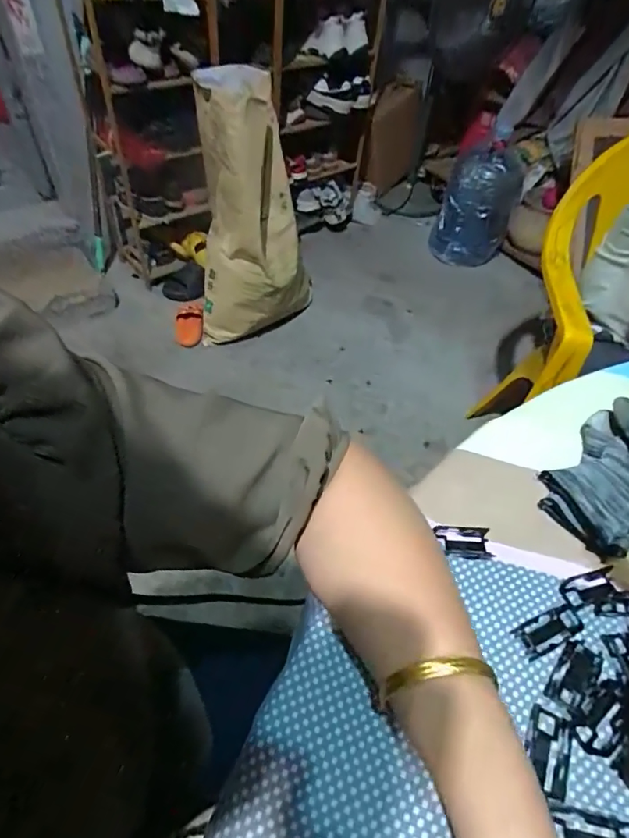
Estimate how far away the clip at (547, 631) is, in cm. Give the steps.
Endpoints: (524, 648), (577, 613)
Real size: about 3.8 cm
Size in the image = sqrt((577 - 524)^2 + (648 - 613)^2) = 64 px
Focal length: about 470 px
Distance from the camera = focal length * real size / size in the image = 470 * 3.8 / 64 = 27.9 cm
